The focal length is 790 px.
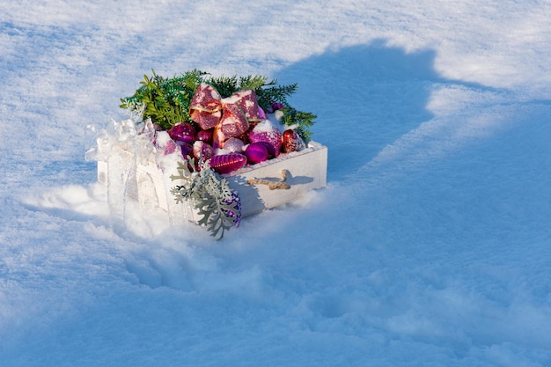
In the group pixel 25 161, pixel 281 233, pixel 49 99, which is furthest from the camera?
pixel 49 99

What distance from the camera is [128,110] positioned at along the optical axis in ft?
11.5

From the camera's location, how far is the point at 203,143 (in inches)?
135

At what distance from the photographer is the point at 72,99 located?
482 centimetres

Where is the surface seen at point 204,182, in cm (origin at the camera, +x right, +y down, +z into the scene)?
(-28, 0, 315)

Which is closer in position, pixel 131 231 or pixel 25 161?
pixel 131 231

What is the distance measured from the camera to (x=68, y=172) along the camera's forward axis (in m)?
3.90

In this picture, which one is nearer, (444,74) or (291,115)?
(291,115)

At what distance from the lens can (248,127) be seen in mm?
3490

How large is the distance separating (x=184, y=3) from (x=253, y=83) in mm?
2892

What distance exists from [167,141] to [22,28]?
10.3 ft

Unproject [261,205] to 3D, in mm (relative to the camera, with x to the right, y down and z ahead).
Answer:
(-60, 97, 3449)

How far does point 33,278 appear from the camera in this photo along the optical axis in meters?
2.99

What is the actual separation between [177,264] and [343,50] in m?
2.78

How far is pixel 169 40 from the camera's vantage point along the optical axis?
571 centimetres

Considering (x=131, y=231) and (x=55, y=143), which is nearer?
(x=131, y=231)

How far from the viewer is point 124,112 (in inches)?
183

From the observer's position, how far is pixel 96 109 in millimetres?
4707

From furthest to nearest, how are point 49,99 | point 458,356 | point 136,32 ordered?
point 136,32
point 49,99
point 458,356

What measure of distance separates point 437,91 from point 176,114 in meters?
1.91

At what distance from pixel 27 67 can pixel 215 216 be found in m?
2.63

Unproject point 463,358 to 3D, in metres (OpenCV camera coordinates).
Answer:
(0.60, 0.56, 2.51)

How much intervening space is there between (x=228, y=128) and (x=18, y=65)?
8.04 feet
